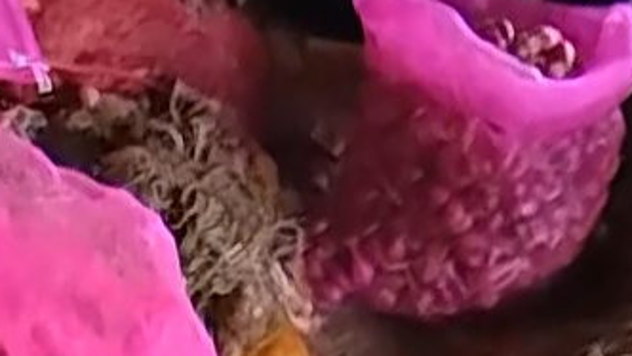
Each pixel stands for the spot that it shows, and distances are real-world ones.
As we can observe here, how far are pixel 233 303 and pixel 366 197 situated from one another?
230mm

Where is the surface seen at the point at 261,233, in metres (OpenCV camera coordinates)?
(-0.061, 0.062, 1.274)

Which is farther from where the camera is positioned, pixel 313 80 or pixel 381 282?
pixel 313 80

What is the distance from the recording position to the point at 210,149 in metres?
1.39

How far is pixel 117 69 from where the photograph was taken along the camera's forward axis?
56.85 inches

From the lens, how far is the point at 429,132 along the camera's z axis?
1267 mm

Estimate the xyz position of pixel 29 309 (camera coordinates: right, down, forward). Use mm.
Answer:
(-140, 65, 550)

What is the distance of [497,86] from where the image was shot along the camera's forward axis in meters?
1.25

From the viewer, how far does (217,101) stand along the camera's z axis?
4.705 ft

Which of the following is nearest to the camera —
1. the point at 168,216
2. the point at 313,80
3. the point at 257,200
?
the point at 168,216

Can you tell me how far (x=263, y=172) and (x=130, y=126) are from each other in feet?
0.62

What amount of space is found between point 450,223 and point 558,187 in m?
0.13

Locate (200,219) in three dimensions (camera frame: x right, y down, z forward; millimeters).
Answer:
(-124, 45, 1219)

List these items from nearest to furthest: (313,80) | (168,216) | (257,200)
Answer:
1. (168,216)
2. (257,200)
3. (313,80)

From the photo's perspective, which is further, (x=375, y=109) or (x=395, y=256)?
(x=375, y=109)

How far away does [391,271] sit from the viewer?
4.364ft

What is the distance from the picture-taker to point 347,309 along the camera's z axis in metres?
1.37

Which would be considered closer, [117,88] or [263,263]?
[263,263]

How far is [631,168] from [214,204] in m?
0.69

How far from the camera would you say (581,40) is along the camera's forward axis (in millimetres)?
1415

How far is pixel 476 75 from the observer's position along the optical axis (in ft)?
4.12

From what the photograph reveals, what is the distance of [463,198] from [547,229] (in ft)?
0.33

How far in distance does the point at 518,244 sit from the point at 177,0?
22.54 inches
